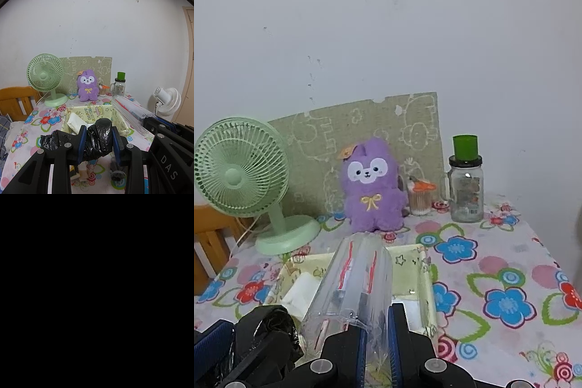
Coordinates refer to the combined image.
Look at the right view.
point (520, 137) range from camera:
66 centimeters
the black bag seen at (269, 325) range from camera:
13 centimeters
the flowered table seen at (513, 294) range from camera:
37 centimeters
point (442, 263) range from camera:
47 centimeters
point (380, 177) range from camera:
61 centimeters
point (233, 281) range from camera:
51 centimeters
